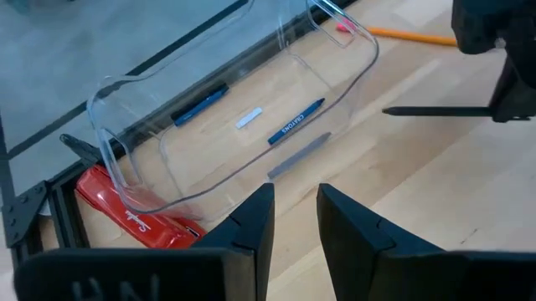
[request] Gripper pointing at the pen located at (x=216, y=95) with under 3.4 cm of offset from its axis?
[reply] No
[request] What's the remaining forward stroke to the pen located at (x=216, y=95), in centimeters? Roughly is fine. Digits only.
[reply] 28
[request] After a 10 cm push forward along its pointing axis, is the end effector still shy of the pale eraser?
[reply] Yes
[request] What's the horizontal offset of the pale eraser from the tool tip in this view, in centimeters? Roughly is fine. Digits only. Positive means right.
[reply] -3
